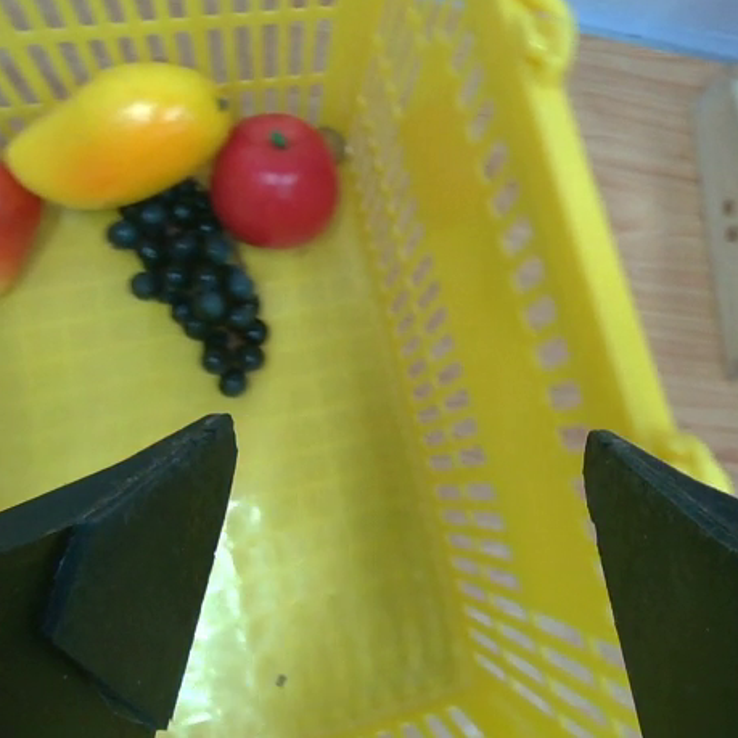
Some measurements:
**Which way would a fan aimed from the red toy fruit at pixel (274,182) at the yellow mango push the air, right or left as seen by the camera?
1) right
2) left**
2) left

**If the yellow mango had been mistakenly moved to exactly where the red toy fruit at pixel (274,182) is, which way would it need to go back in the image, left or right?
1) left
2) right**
1) left

